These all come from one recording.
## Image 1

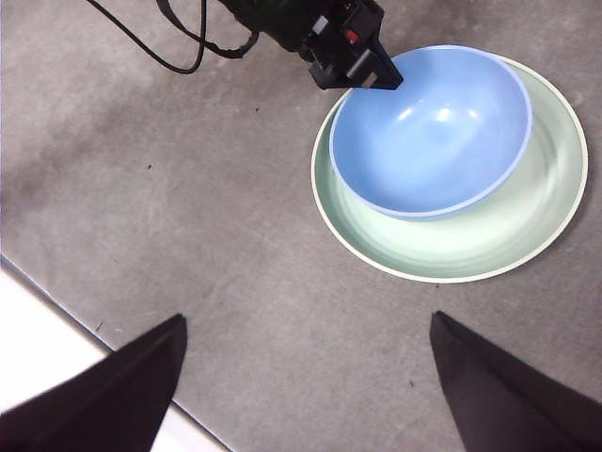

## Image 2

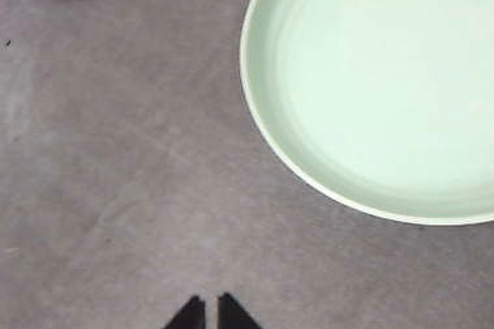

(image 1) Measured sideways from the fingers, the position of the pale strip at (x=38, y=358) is 0.237 m to the left.
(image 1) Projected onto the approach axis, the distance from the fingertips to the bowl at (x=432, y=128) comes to 0.252 m.
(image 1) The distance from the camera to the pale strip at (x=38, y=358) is 0.373 m.
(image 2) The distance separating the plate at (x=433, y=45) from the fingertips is 0.256 m.
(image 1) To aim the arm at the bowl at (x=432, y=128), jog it 0.102 m to the right and 0.019 m up.
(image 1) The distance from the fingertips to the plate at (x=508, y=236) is 0.238 m.
